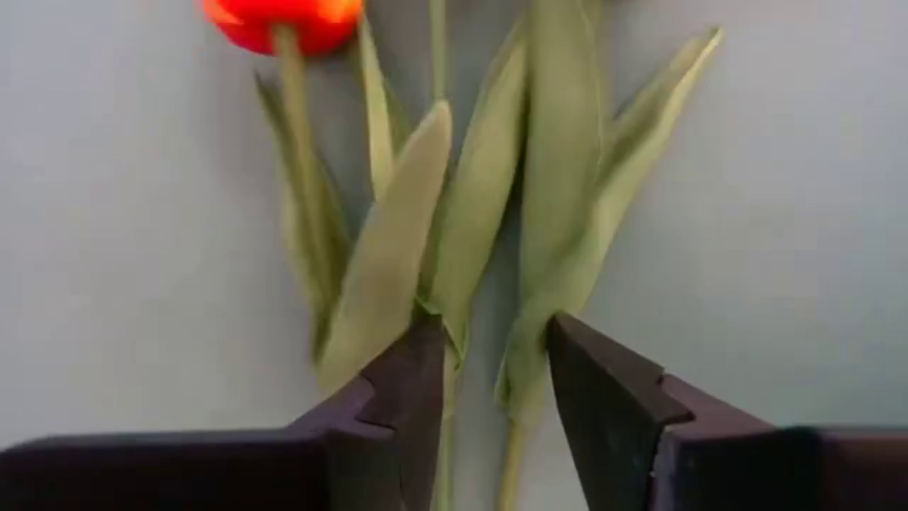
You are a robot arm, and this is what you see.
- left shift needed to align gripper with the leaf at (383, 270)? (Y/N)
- Y
